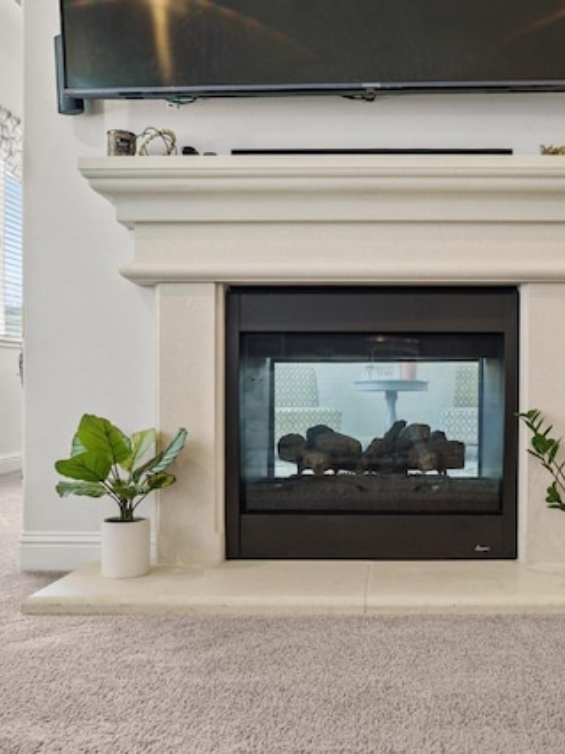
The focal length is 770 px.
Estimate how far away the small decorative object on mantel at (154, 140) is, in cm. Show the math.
Endpoints: (136, 141), (177, 141)
True size ~ 11.9 cm
Apparent size = 177 - 136 = 41 px
Depth = focal length * true size / apparent size = 770 * 11.9 / 41 = 223.5 cm
